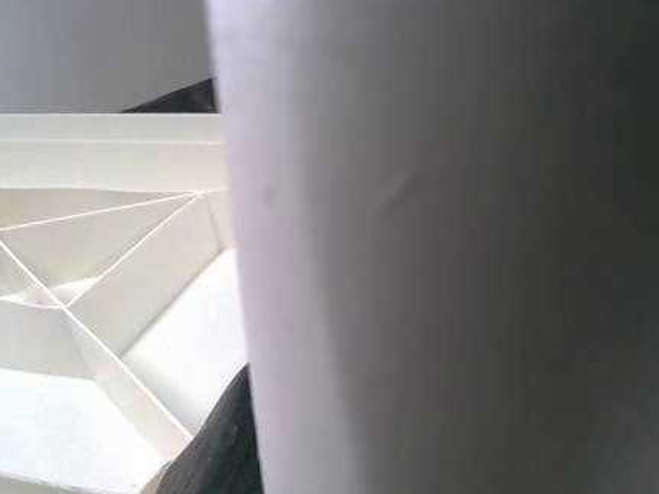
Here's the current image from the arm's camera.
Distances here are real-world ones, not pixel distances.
**Question:** How far is it from the spot at [329, 425] over to the spot at [609, 115]?
**Answer:** 1.4 inches.

**Question:** How far is it from the leg near [516, 290] over to the spot at [632, 63]?
**Answer:** 0.7 inches.

**Question:** How far is it from the spot at [331, 287] over to the spot at [570, 29]?
**Answer:** 1.1 inches.

**Question:** How far is it from the spot at [186, 480] over to the spot at [476, 341]?
**Answer:** 1.4 inches.

